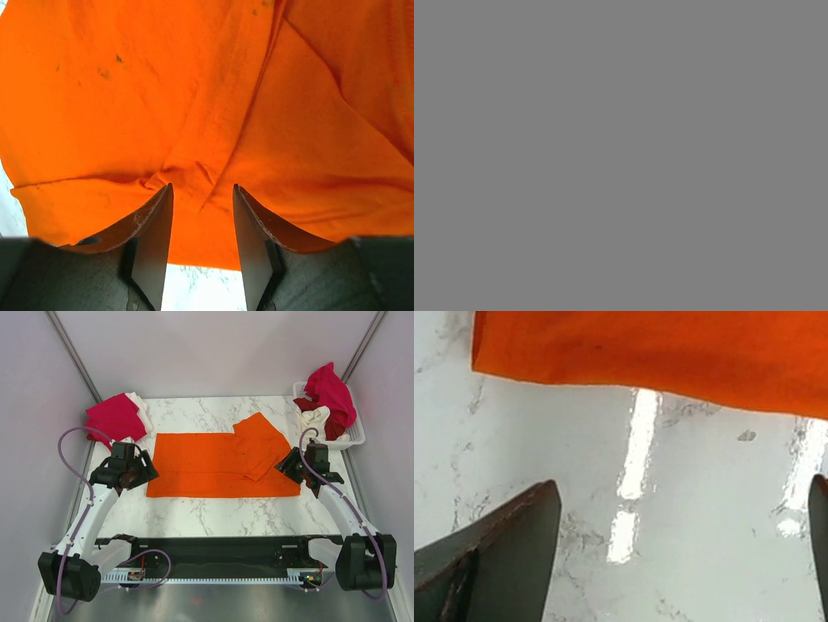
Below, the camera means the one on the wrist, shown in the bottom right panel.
Operator: For this image, is the camera closer to point <431, 314> or not, when compared with point <694, 534>?
Robot: yes
Operator: For this image, is the camera closer to point <491, 406> or not, when compared with point <732, 613>?
Robot: yes
Operator: Estimate the distance from the camera to point <464, 395>. I need it in m.
Robot: 0.268 m
Operator: At what distance from the camera does point <541, 450> appear, in m?
Robot: 0.287 m
Operator: What's the depth of point <566, 345> in this frame, in m?
Robot: 0.262 m
Operator: Any idea how far point <464, 395> is from point <541, 450>, in m?
Robot: 0.045 m
